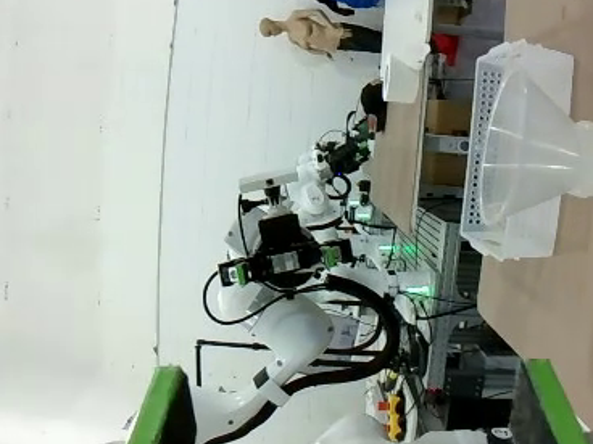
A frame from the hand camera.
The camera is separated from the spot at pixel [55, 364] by 491.8 centimetres.
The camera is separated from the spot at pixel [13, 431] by 400.5 centimetres.
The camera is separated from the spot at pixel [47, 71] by 457.1 centimetres.
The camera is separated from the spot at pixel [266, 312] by 78.9 centimetres.
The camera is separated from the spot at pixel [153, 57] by 462.7 centimetres.
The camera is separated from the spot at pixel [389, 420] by 200.5 centimetres.
